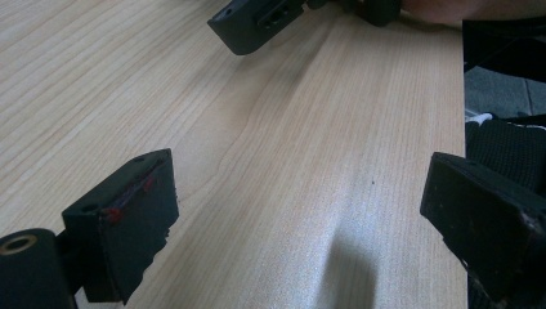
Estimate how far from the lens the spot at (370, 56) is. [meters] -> ~0.194 meters
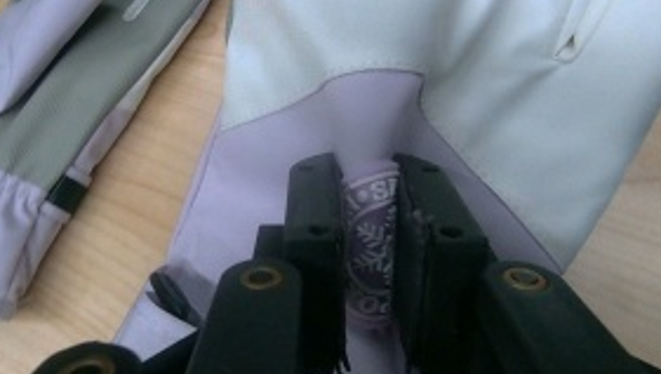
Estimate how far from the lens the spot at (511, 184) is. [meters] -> ~0.121 meters
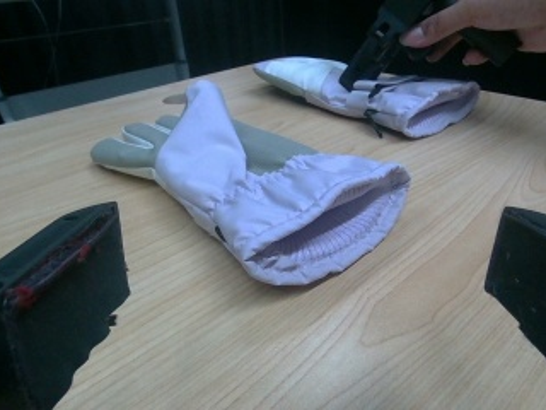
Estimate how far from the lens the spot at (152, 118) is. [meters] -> ~0.417 meters
